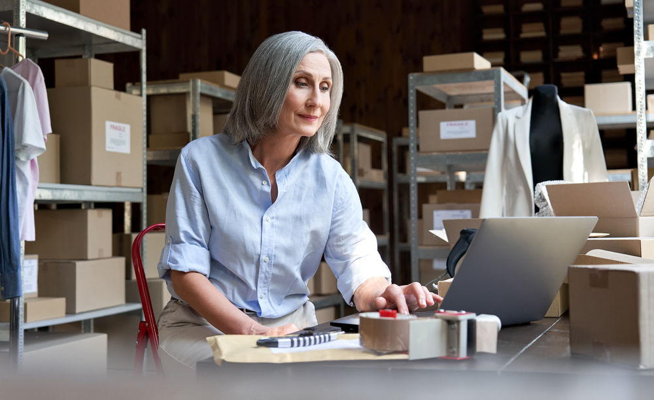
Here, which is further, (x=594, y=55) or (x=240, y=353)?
(x=594, y=55)

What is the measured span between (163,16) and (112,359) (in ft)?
25.2

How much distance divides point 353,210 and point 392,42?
19.1 ft

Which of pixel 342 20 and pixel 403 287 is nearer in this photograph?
pixel 403 287

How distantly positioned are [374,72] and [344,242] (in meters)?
5.81

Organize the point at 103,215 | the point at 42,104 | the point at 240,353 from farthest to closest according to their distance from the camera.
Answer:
the point at 103,215 > the point at 42,104 > the point at 240,353

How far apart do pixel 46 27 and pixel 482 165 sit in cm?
254

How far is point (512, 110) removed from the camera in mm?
3295

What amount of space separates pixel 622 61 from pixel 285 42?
3063mm

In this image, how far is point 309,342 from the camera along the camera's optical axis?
79 cm

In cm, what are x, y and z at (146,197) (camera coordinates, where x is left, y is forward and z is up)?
(110, 418, 2)

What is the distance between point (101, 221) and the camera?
3506 mm

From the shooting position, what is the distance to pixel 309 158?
1.52m

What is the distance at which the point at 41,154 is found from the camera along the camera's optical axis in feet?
10.4

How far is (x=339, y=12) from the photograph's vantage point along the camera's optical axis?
7.18m

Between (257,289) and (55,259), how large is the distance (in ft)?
7.61

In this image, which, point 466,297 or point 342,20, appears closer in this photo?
point 466,297

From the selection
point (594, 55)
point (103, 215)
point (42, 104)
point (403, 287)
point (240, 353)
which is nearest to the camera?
point (240, 353)

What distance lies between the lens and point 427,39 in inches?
274

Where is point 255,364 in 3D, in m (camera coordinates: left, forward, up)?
(0.07, 0.71, -0.17)

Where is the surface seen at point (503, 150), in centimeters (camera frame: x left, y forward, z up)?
(-86, 331, 24)

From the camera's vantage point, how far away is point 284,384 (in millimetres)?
321

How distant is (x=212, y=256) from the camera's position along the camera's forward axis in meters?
1.42
